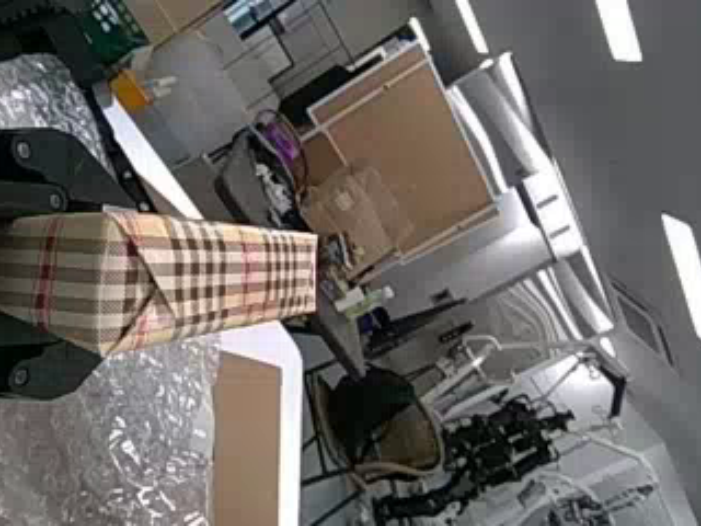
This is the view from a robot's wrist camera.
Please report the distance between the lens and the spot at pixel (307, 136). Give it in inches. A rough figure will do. approx. 131 in
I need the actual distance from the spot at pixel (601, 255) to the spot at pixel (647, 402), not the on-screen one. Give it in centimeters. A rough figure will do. approx. 227 cm
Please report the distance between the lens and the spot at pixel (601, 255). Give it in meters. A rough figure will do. approx. 5.10 m
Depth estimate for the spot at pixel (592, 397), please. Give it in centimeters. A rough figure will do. approx. 549 cm
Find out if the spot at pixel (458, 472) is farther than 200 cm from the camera yep
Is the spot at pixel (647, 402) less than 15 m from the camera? yep
